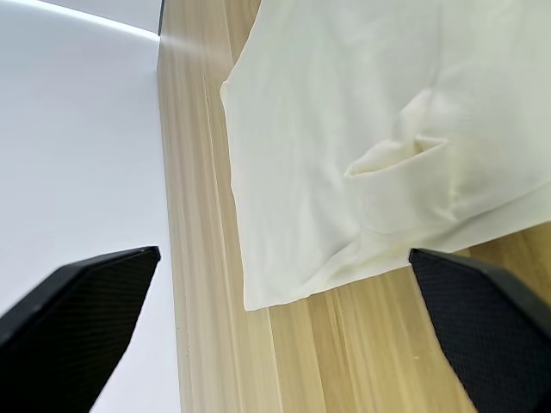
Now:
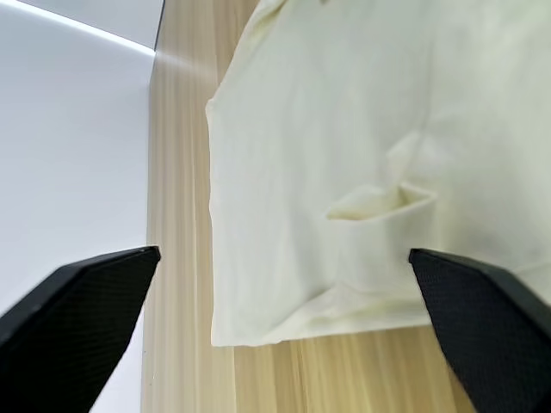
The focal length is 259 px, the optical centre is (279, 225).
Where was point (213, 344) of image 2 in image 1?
[246, 309]
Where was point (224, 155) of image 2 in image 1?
[243, 132]
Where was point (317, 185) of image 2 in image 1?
[339, 149]
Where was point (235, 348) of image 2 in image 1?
[267, 309]
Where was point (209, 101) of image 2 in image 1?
[224, 82]
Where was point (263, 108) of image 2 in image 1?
[281, 82]
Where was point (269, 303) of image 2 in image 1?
[298, 263]
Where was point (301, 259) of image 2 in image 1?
[327, 219]
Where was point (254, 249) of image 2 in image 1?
[280, 217]
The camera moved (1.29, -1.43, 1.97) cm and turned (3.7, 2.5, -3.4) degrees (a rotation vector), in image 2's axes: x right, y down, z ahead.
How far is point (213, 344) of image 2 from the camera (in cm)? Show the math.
In image 1: (246, 309)
Lens distortion: small
Corrected for the turn = (246, 309) rotated by (-3.7, -2.5, 3.4) degrees = (228, 326)
Parallax in y = 326 - 344 = -18 px
Pixels from centre = 326 - 225 = 101 px
Depth = (focal length * move down - pixels from centre * move ahead) / parallax = (259 * (-1.43) - 101 * 1.97) / (-18) = (-370.37 - 198.97) / (-18) = -569.34 / (-18) = 31.6 cm
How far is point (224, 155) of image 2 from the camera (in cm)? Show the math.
In image 1: (243, 132)
Lens distortion: small
Corrected for the turn = (243, 132) rotated by (-3.7, -2.5, 3.4) degrees = (237, 148)
Parallax in x = 237 - 224 = 13 px
Pixels from centre = 237 - 279 = -42 px
Depth = (focal length * move right - pixels from centre * move ahead) / parallax = (259 * 1.29 - (-42) * 1.97) / 13 = (334.11 - (-82.74)) / 13 = 416.85 / 13 = 32.1 cm
